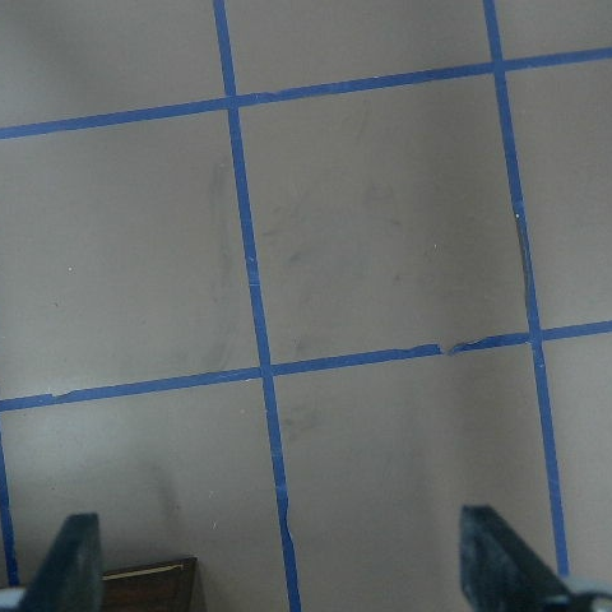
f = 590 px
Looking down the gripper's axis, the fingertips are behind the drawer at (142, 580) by 31.6 centimeters.
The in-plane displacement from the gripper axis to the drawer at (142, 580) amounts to 9.0 centimeters left and 20.6 centimeters down.
